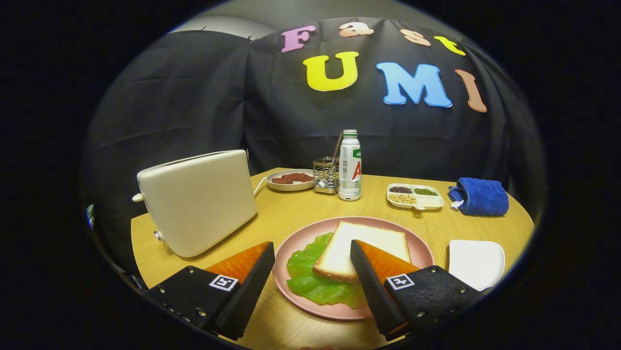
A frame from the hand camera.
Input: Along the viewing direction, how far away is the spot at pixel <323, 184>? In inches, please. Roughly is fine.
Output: Looks like 18 in.
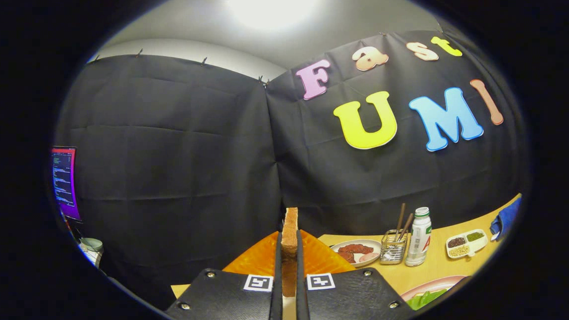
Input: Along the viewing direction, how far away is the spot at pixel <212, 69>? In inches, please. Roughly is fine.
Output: Looks like 38 in.
